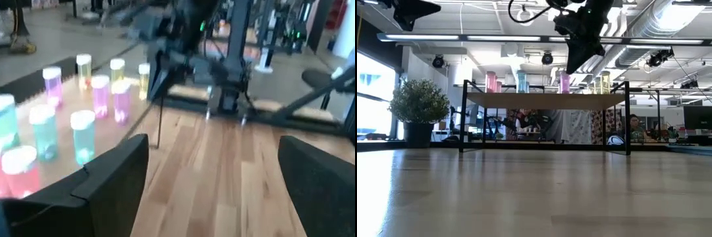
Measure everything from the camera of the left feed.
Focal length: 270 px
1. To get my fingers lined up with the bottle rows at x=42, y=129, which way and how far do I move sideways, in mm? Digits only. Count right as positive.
-187
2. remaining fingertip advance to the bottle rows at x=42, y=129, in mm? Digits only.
177
